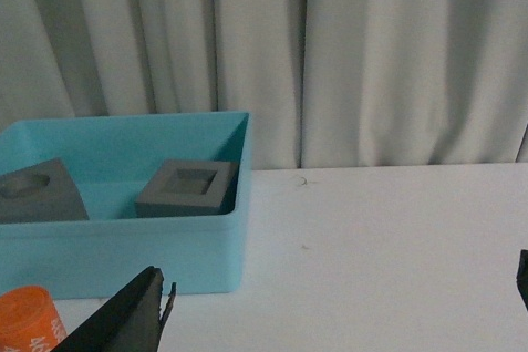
[request] lateral delta fingertips to the cylinder at pixel (24, 327)
(A) right: 20.1 cm
(B) left: 20.1 cm
[reply] B
[request] Robot self-check: advance 7 cm in gripper direction; still short of the cylinder at pixel (24, 327)?
(A) Yes
(B) No
[reply] A
